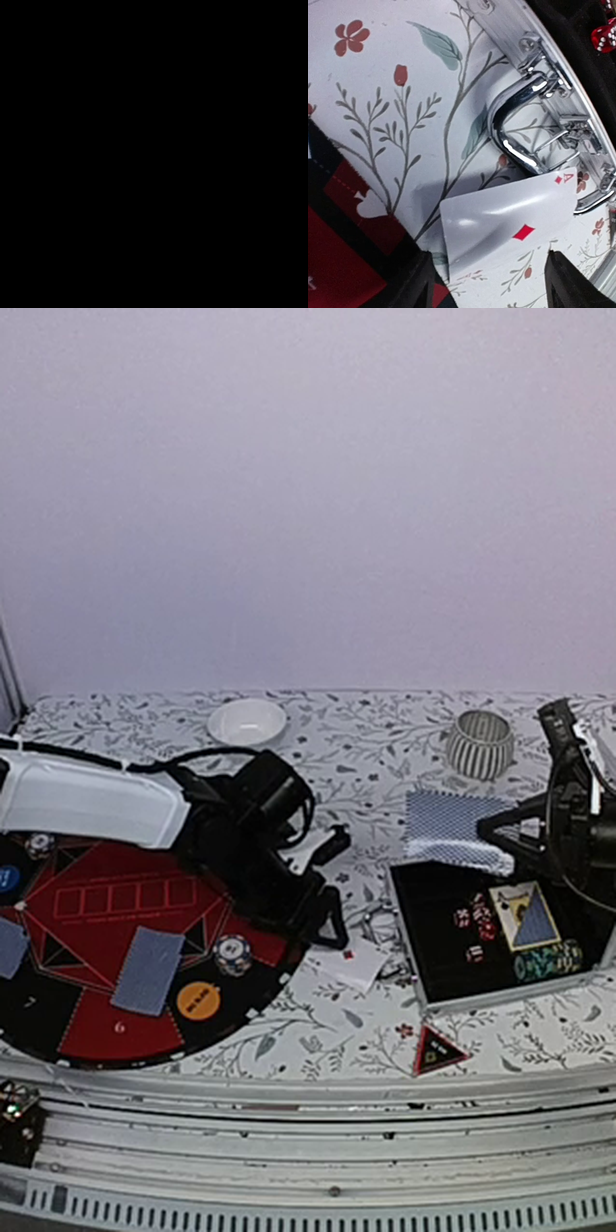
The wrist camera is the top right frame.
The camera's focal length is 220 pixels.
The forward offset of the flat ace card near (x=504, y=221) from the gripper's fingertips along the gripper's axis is 0.018 m.
